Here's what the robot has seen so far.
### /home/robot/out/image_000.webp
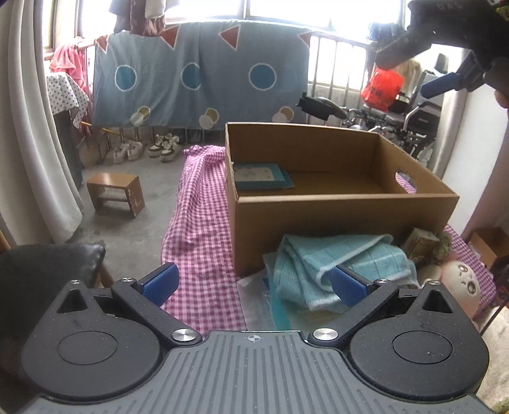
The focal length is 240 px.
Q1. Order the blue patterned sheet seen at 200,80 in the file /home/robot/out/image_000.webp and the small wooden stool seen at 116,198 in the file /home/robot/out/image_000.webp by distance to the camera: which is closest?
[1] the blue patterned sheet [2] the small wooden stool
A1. 2

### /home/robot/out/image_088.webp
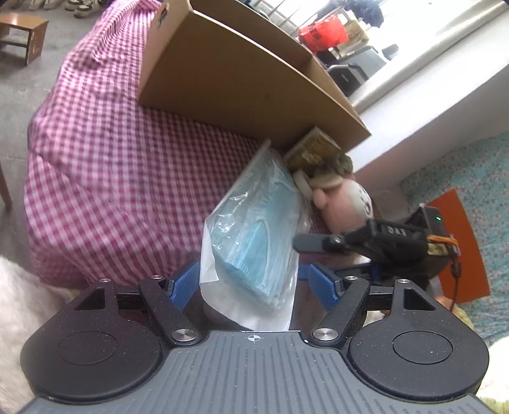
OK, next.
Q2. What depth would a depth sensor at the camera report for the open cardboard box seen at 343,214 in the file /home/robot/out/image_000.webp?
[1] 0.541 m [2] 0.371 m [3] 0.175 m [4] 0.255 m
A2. 4

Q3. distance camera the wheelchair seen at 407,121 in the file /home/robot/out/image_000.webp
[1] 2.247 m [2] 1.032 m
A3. 2

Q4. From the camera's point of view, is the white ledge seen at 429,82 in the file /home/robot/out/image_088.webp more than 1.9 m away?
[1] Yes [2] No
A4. 2

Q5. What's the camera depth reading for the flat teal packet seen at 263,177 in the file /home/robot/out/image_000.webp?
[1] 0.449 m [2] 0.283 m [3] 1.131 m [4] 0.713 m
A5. 1

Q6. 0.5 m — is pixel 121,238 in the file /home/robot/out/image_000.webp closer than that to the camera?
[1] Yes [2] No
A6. 2

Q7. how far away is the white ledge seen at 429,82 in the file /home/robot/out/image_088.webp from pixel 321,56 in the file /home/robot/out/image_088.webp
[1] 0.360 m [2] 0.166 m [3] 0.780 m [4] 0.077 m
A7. 3

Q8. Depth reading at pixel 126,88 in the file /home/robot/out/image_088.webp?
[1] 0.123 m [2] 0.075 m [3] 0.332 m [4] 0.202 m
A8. 4

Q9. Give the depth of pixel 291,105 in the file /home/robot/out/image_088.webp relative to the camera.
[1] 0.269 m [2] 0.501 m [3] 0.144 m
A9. 1

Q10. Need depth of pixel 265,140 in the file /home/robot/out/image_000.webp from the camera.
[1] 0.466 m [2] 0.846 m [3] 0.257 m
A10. 1

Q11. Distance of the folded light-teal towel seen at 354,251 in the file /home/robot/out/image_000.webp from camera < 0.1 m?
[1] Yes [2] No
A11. 2

